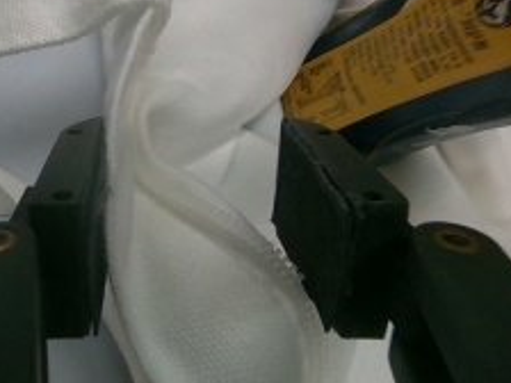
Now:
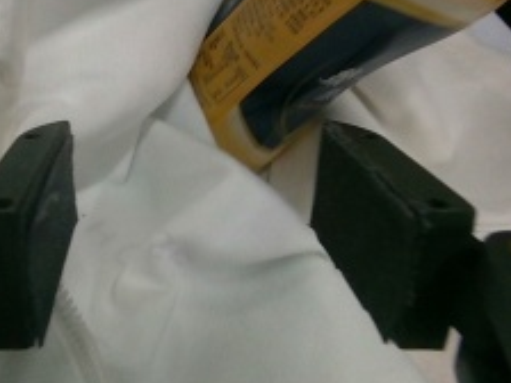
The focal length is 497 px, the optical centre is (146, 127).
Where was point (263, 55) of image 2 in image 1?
[374, 94]
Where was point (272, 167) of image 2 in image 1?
hidden
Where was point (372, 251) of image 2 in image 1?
on the gripper
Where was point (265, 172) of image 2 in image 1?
hidden
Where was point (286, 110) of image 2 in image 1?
[377, 148]
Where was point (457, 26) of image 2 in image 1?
out of view
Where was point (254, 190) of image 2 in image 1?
hidden
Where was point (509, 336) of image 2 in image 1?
on the gripper
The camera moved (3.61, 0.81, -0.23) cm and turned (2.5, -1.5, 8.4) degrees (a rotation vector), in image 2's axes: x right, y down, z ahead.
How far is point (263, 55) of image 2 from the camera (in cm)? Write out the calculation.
Match in image 1: (374, 94)
Lens distortion: small
Without the rotation = (374, 94) rotated by (-2.5, 1.5, -8.4) degrees = (383, 81)
Disparity in x = 383 - 263 = 120 px
Pixels from centre = 383 - 146 = 237 px
Depth = (focal length * move right - pixels from centre * move ahead) / disparity = (497 * 3.61 - 237 * (-0.23)) / 120 = (1794.17 - (-54.51)) / 120 = 1848.68 / 120 = 15.4 cm
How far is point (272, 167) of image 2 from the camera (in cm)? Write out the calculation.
Match in image 1: hidden, so can't triangulate
Depth by eye ~ 19.6 cm
